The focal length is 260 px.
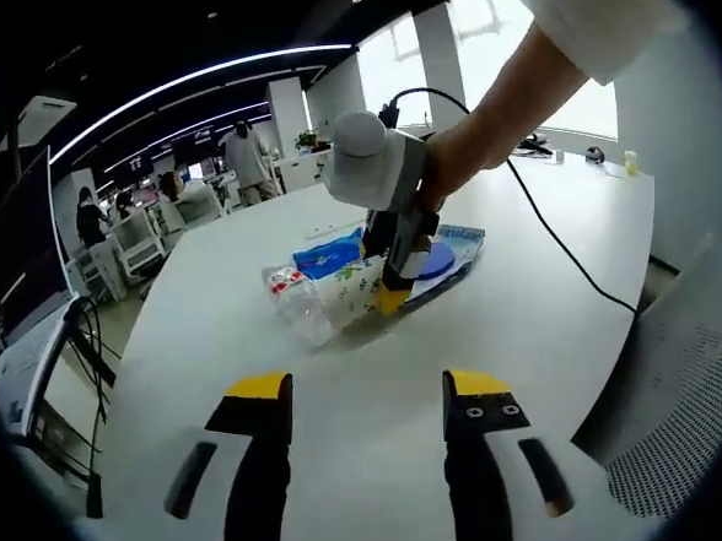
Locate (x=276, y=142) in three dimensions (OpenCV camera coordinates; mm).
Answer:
(-1944, -2894, 5200)

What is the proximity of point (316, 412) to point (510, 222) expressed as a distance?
49.2 centimetres

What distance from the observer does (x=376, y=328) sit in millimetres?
301

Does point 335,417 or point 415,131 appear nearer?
point 335,417

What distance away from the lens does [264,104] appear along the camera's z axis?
4.925m

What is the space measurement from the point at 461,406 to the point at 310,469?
0.535 ft

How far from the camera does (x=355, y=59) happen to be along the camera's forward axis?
3.771m

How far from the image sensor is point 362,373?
247 mm

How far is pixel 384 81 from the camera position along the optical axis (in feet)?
11.394

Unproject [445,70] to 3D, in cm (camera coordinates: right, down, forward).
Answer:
(102.3, -245.3, 236.4)

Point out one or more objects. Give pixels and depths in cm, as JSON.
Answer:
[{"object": "red label", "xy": [289, 280], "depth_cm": 32.0}, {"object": "blue tissue pack", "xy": [330, 254], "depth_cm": 41.8}, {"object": "flat blue-and-white packet", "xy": [440, 261], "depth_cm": 37.4}]

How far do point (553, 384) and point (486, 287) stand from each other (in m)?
0.168

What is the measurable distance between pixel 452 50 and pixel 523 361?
339.2cm

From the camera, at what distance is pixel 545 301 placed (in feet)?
0.881

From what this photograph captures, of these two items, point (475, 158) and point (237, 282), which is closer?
point (475, 158)

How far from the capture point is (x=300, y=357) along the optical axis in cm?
28.0

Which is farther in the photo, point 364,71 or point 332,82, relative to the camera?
point 332,82

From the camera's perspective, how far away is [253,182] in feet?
8.269
